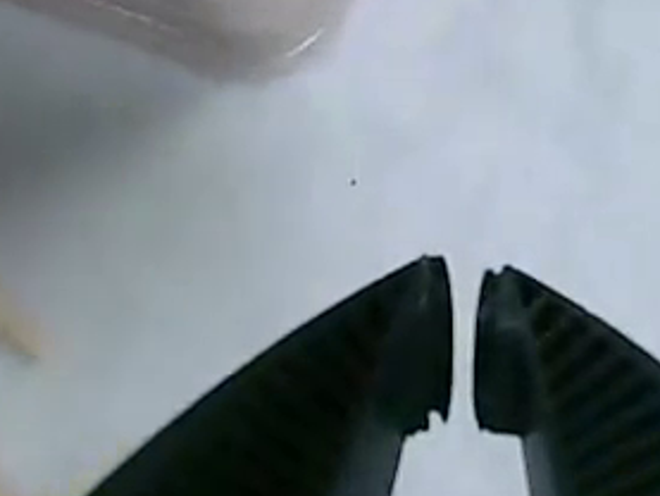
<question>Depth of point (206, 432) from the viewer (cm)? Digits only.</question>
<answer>10.9</answer>
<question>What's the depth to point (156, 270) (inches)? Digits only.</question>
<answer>8.1</answer>
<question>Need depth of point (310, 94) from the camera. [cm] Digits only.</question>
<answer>20.5</answer>
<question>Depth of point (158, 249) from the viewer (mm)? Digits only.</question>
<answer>205</answer>
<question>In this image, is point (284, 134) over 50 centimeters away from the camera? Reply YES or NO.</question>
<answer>NO</answer>
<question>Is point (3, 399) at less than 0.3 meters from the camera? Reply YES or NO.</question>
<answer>YES</answer>
